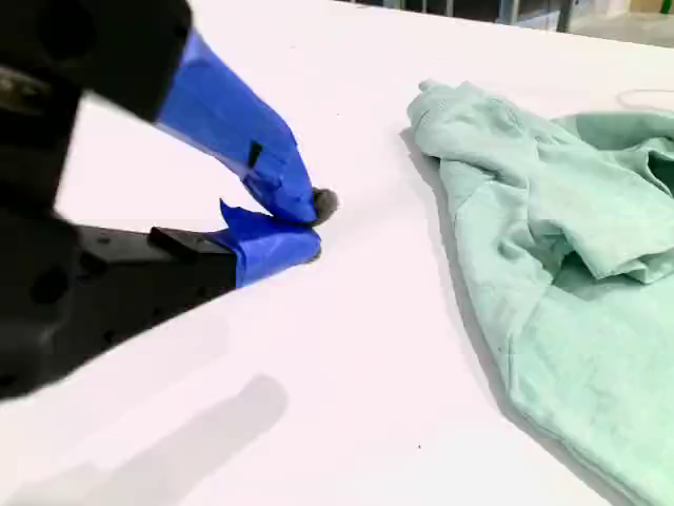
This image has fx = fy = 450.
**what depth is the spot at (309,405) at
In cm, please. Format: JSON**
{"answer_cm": 13.7}

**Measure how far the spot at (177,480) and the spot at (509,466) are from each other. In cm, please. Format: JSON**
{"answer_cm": 8.6}

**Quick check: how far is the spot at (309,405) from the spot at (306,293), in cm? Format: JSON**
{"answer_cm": 5.4}

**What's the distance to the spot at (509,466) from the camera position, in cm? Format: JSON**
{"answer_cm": 12.0}

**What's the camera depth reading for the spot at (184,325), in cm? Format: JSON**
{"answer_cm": 16.8}

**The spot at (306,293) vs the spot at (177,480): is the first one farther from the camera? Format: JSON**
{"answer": true}

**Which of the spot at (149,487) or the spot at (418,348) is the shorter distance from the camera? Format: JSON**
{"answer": "spot at (149,487)"}

